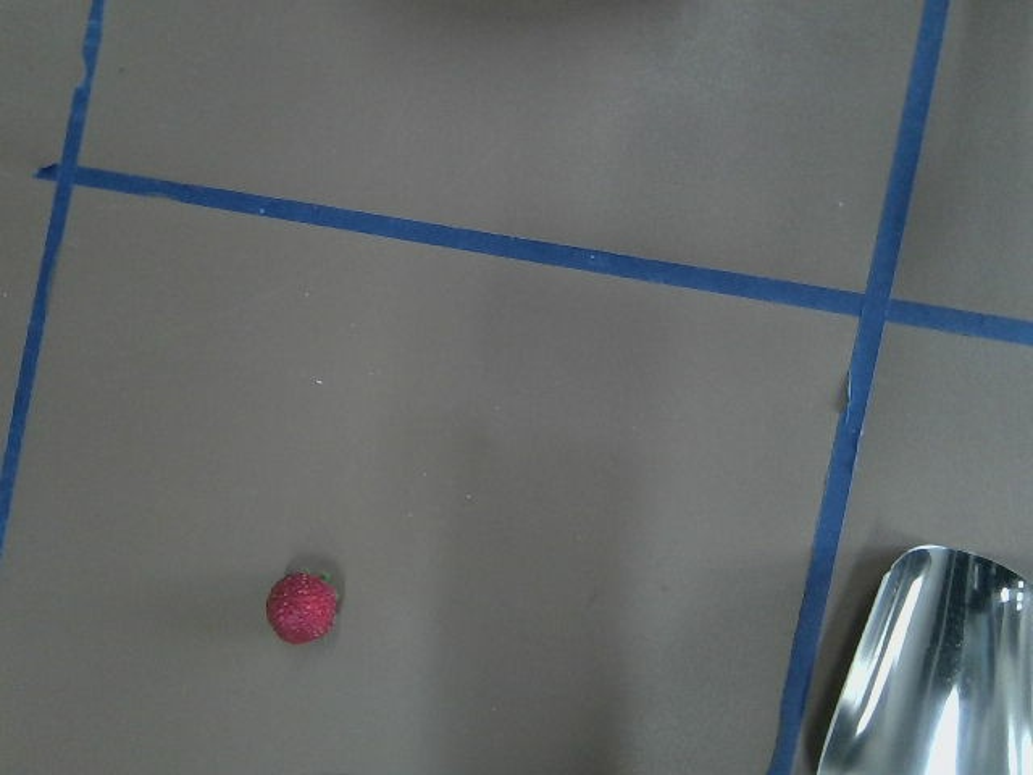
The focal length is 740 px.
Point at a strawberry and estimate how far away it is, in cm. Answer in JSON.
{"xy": [302, 601], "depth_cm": 34.1}
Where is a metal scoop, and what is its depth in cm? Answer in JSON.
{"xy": [938, 693], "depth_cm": 30.7}
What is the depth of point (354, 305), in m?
0.364
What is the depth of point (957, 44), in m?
0.321
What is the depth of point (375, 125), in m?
0.364
